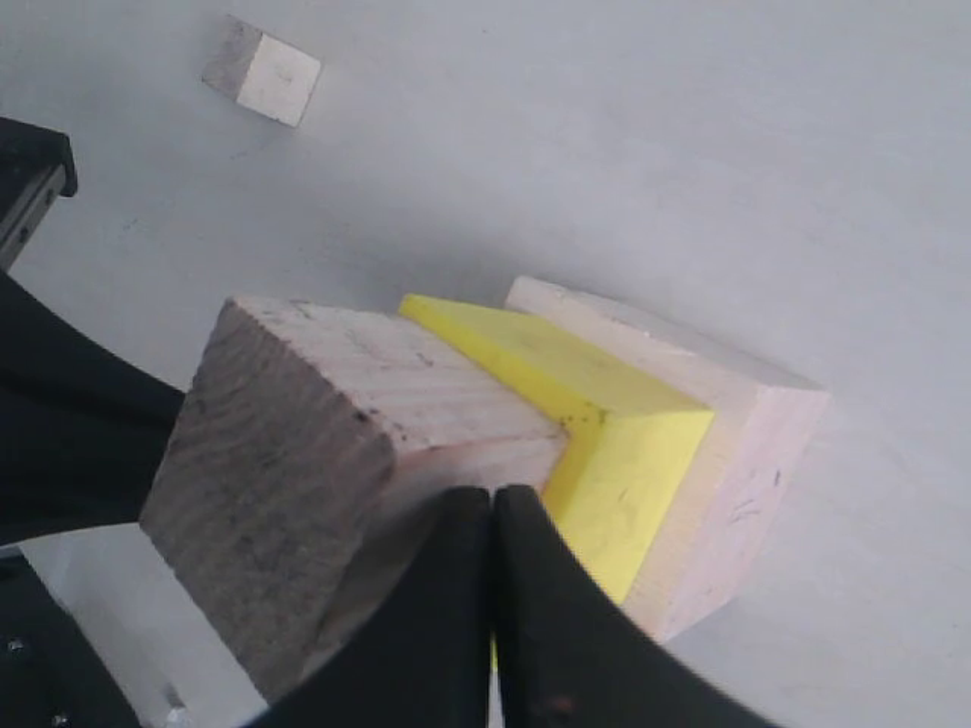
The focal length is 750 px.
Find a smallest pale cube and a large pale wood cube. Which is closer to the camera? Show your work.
Smallest pale cube: at (261, 72), depth ≈ 40.1 cm
Large pale wood cube: at (328, 420), depth ≈ 11.8 cm
Comparison: 11.8 < 40.1
Closer to the camera: large pale wood cube
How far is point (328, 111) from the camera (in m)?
0.416
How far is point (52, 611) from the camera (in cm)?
53.9
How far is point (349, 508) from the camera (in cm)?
11.3
